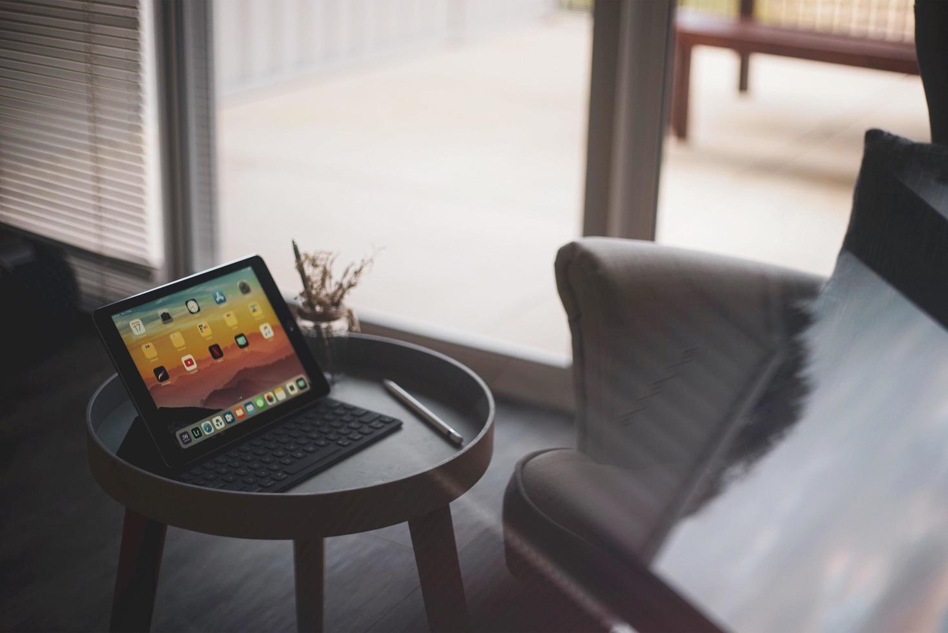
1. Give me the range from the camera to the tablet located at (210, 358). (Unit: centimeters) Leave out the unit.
160.7
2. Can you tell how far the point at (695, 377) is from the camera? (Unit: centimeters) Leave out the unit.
167.4
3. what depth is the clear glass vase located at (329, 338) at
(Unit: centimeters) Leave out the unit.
171.2
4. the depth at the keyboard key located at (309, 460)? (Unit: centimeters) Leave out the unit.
154.7
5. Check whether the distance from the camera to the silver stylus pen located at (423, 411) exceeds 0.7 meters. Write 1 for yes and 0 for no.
1
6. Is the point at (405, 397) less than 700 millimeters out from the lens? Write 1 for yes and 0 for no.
0
